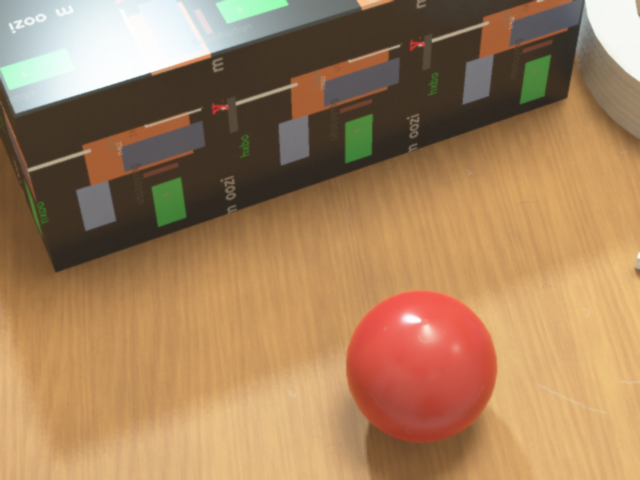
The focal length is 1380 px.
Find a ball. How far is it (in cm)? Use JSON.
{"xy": [421, 366], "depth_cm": 36.9}
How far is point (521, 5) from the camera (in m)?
0.44
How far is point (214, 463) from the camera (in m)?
0.40
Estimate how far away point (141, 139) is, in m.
0.41
